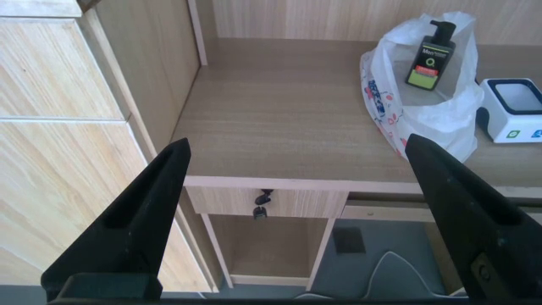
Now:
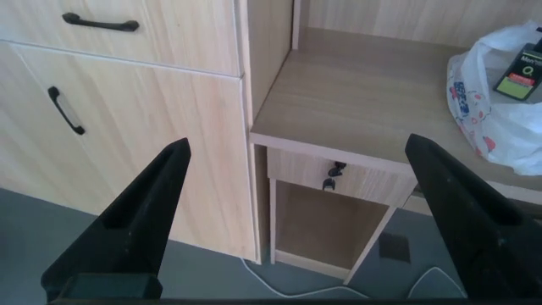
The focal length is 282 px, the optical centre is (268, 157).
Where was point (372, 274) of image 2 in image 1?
[332, 273]
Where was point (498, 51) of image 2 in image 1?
[402, 45]
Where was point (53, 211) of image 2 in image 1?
out of view
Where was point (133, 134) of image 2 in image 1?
[21, 195]
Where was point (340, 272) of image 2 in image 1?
[300, 281]
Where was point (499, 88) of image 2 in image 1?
[409, 80]
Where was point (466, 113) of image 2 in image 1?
[382, 113]
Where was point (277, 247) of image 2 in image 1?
[231, 273]
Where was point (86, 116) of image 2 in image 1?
out of view
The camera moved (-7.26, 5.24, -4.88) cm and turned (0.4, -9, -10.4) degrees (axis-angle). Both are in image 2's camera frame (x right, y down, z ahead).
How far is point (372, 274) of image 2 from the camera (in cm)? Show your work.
Same point in image 1: (332, 273)
Lens distortion: small
Corrected for the turn = (332, 273) rotated by (-0.4, 9, 10.4) degrees = (357, 295)
Parallax in y = 295 − 274 = 21 px
Pixels from centre = 295 − 157 = 138 px
Depth = (focal length × move down − pixels from centre × move ahead) ÷ parallax = (282 × 5.24 − 138 × (-4.88)) ÷ 21 = (1477.68 − (-673.44)) ÷ 21 = 2151.12 ÷ 21 = 102.4 cm
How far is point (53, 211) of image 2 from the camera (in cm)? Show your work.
Same point in image 1: out of view, so can't triangulate
Depth by eye ≈ 124.2 cm
